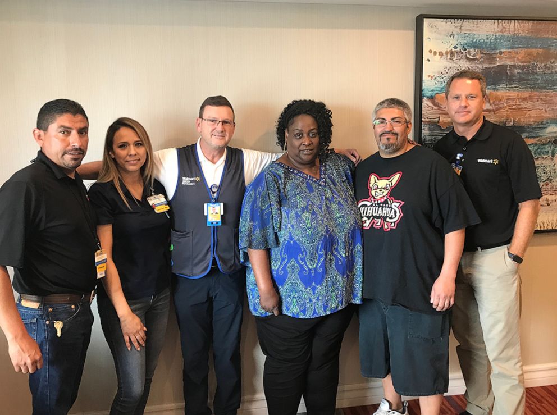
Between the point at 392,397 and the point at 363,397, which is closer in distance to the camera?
the point at 392,397

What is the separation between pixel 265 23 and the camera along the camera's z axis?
7.83 ft

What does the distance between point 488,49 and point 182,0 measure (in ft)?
5.90

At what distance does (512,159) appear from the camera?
6.73 feet

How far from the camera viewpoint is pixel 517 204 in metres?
2.12

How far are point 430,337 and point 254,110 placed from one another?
4.98 ft

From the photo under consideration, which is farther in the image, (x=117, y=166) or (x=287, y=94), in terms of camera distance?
(x=287, y=94)

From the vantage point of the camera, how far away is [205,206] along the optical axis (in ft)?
6.93

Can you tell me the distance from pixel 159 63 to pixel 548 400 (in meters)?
3.14

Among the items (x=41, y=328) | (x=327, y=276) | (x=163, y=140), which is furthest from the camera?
(x=163, y=140)

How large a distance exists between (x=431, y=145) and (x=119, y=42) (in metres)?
1.87

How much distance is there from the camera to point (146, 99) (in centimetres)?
233

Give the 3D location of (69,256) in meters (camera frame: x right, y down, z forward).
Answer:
(-0.81, 0.19, 1.64)

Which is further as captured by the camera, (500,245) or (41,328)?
(500,245)

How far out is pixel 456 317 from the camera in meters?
2.39

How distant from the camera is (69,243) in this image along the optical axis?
1629 mm

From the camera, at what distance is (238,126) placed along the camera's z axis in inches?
96.6

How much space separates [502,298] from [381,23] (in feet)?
5.48

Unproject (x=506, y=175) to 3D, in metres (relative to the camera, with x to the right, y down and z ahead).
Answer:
(1.12, -0.16, 2.09)

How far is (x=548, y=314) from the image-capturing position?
2.84m

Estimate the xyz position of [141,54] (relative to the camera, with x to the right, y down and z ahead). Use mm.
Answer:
(-745, -832, 2295)

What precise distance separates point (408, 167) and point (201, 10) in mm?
1407

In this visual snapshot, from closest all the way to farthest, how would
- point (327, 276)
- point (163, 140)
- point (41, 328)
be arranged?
point (41, 328), point (327, 276), point (163, 140)
